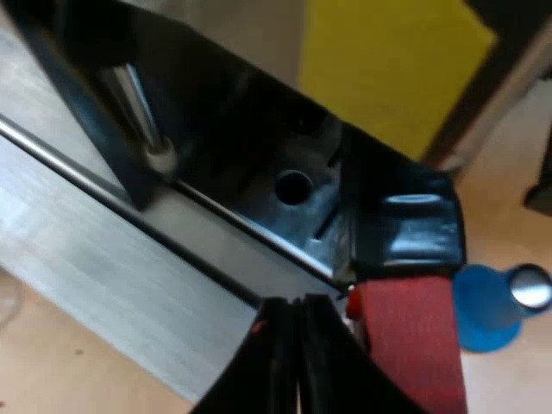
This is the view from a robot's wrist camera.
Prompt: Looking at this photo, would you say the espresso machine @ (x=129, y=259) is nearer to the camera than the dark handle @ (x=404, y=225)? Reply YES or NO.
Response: NO.

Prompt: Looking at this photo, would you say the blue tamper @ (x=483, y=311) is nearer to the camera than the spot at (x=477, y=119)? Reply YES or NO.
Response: NO.

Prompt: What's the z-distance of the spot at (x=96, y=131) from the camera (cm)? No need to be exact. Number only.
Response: 20

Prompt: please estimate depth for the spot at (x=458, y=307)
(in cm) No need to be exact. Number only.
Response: 29

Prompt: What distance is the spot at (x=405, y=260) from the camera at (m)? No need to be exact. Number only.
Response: 0.15

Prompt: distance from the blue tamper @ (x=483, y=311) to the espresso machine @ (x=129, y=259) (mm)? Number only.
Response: 182

